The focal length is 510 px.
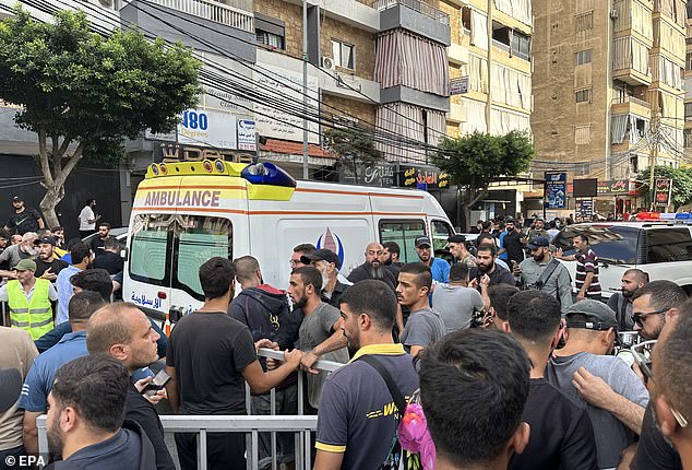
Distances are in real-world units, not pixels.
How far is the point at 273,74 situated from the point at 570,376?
1804 centimetres

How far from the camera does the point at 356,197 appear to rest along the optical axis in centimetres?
658

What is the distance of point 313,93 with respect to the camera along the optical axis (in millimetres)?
20438

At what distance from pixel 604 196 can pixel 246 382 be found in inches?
1541

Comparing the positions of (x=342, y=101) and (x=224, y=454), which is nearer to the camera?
(x=224, y=454)

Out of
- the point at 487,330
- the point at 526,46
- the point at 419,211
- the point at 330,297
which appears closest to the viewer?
the point at 487,330

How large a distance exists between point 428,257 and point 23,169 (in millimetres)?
13196

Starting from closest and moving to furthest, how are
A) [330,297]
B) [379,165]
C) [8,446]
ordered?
[8,446] → [330,297] → [379,165]

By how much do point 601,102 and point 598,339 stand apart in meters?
40.8

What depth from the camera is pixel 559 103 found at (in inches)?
1585

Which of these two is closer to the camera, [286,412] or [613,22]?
[286,412]

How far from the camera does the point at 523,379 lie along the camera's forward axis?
1431 mm

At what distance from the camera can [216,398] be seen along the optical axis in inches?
118

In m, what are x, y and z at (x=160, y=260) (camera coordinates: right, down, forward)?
(-2.03, 0.28, 5.61)

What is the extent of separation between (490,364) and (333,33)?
2229cm

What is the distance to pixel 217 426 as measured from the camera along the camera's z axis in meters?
2.47

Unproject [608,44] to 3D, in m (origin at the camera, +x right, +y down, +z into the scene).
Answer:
(19.37, -14.05, 37.66)

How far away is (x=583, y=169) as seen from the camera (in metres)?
38.1

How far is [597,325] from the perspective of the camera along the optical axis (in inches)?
94.0

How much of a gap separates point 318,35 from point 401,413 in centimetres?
2056

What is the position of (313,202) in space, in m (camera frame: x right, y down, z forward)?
(-0.37, -0.37, 5.89)

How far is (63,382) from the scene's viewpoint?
180cm

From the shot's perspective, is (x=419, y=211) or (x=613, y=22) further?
(x=613, y=22)
